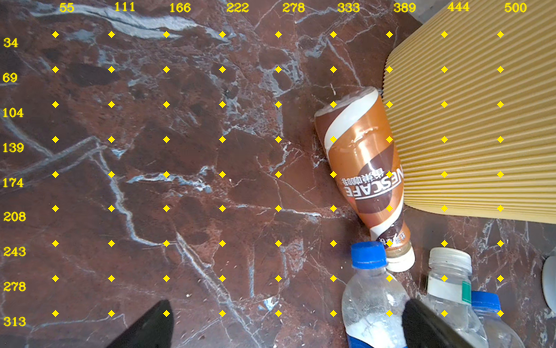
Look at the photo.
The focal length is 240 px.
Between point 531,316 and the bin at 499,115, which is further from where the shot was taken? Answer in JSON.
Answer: {"estimate": "point 531,316"}
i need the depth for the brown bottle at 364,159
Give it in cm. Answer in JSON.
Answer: {"estimate_cm": 18.6}
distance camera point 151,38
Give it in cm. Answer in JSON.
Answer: {"estimate_cm": 18.5}
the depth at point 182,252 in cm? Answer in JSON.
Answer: {"estimate_cm": 17.5}
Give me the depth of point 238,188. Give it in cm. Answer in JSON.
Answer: {"estimate_cm": 19.7}
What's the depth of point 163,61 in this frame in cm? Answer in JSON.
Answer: {"estimate_cm": 18.6}
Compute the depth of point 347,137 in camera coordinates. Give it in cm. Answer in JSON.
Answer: {"estimate_cm": 18.4}
